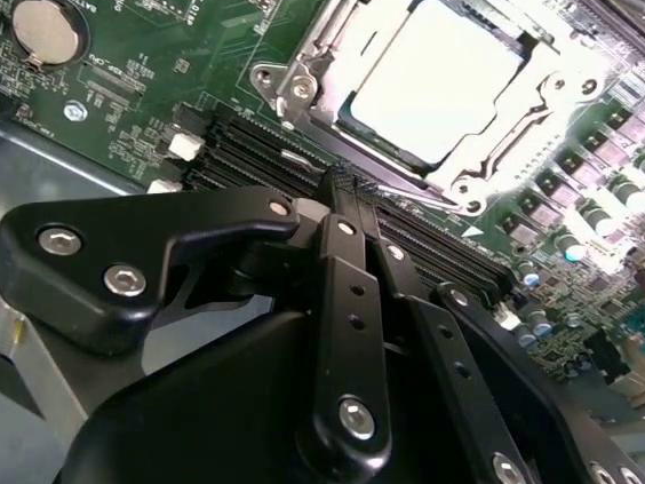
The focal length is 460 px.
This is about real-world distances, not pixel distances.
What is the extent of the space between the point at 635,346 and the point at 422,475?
19.8 cm

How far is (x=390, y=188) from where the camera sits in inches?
6.87

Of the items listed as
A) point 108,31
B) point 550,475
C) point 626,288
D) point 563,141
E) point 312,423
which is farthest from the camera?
point 626,288

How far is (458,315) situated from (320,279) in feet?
0.127

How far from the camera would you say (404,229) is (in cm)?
18.5

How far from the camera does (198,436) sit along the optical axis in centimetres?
5.8

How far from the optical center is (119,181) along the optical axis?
0.171 meters

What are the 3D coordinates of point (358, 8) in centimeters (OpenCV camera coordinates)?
(1.1, -7.0, 13.3)

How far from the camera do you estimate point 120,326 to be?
2.63 inches

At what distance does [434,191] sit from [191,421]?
136mm

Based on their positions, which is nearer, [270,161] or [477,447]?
[477,447]

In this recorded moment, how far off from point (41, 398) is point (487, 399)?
73 millimetres

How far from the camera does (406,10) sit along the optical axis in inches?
5.23

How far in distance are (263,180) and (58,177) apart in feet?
0.240

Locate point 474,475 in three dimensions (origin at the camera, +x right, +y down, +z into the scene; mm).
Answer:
(21, 32, 64)

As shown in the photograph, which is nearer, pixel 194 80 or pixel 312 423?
pixel 312 423

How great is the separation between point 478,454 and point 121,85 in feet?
0.497

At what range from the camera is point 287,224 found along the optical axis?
0.109 metres

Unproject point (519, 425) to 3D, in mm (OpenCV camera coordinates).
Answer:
(40, 37, 95)

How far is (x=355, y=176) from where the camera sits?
172mm

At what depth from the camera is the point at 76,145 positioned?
0.165 metres

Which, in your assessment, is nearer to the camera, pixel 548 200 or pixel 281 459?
pixel 281 459

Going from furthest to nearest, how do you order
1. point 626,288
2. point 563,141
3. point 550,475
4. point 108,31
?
point 626,288
point 563,141
point 108,31
point 550,475
